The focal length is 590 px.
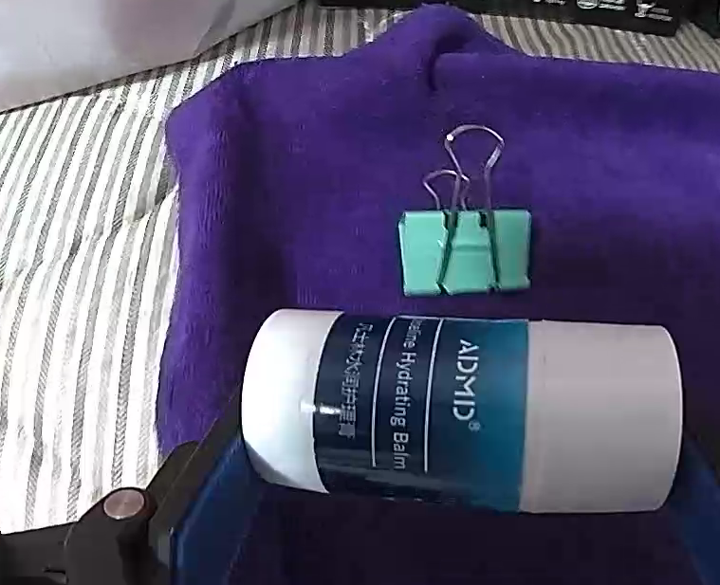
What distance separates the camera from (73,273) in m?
0.198

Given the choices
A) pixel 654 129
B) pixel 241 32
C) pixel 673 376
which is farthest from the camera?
pixel 241 32

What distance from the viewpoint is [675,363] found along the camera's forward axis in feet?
0.290

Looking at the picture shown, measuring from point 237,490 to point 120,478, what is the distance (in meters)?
0.089

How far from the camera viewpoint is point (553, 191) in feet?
0.691

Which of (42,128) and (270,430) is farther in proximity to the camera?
(42,128)

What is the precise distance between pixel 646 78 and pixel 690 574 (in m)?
0.189

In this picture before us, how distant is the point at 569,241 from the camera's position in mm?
200

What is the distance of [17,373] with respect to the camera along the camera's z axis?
0.178 m

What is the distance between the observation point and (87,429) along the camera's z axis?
0.170 m

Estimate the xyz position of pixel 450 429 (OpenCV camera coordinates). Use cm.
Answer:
(1.4, 2.2, 9.1)

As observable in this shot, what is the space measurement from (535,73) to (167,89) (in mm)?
162

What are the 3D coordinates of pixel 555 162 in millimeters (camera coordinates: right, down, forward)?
(77, -51, 217)

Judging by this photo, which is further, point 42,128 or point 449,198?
point 42,128

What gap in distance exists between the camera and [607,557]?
0.145 metres

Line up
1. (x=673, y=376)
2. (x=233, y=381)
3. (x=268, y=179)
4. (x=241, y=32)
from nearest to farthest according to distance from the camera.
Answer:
(x=673, y=376), (x=233, y=381), (x=268, y=179), (x=241, y=32)

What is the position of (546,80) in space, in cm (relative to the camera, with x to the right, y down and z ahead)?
(7.1, -8.2, 20.5)

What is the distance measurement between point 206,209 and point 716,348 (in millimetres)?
177

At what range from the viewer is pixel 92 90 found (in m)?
0.244

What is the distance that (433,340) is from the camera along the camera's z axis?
0.098 m

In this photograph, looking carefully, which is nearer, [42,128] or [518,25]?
[42,128]

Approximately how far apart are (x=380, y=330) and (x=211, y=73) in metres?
0.195

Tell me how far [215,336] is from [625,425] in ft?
0.339
